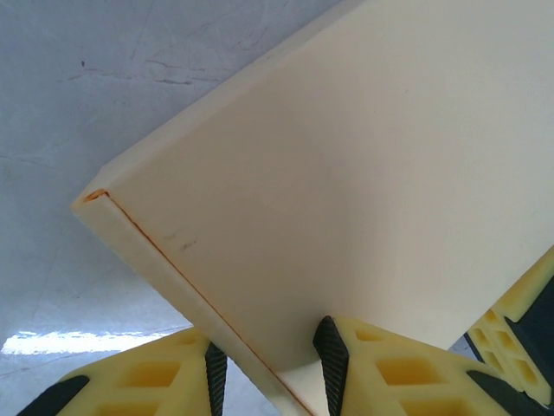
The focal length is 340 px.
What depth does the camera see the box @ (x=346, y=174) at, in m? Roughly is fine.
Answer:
The depth is 0.08 metres.
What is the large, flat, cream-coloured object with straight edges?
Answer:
It looks like a pale box or a box lid.
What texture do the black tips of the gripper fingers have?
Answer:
Fine ridges
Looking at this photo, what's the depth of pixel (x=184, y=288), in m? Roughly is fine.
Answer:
Somewhere near 0.07 metres.
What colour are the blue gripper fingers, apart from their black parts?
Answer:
Yellow
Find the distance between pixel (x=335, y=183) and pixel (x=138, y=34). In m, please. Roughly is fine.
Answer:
About 0.07 metres apart.
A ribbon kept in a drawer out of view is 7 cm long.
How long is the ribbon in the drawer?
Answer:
7 cm long
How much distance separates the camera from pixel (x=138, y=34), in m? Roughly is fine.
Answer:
Maybe 0.09 metres.
